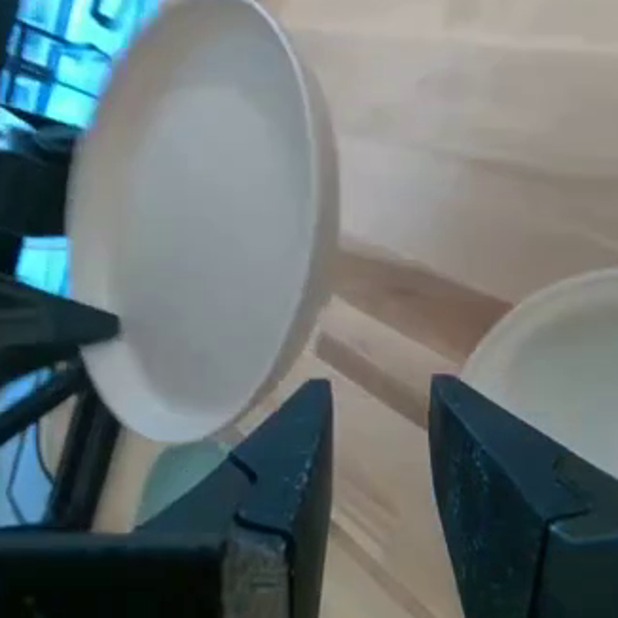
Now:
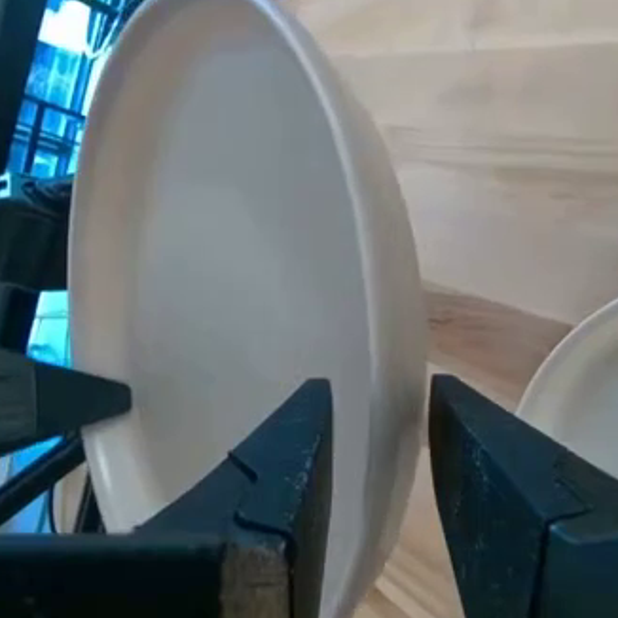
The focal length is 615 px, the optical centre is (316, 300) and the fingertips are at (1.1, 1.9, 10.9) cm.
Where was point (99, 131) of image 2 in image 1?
[104, 113]
